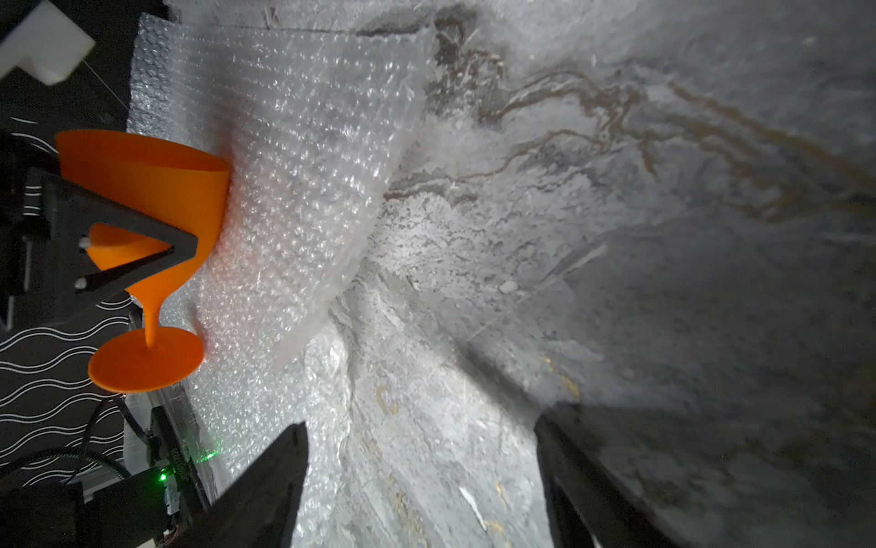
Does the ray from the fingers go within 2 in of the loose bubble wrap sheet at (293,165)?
No.
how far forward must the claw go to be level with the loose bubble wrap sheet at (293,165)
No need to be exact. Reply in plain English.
Something like 4 in.
